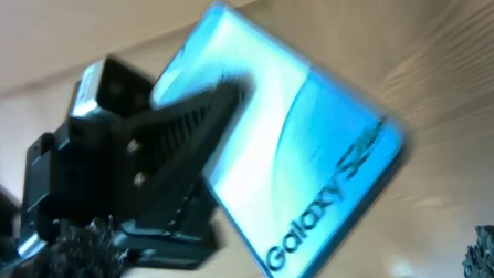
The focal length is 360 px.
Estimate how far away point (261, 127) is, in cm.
15.6
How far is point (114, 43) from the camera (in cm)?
86.6
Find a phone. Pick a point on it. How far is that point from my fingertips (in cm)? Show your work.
Where the fingertips would meet: at (301, 242), depth ≈ 9.5 cm
Phone: at (303, 162), depth ≈ 13.9 cm
Forward = object depth - fingertip depth = 13.9 - 9.5 = 4.4 cm
Right of the fingertips ≈ 0.1 cm
Down from the fingertips ≈ -1.5 cm
Straight-line distance = sqrt(forward^2 + right^2 + down^2) = sqrt(4.4^2 + 0.1^2 + (-1.5)^2) = 4.6 cm
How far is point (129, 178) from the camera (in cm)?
17.6
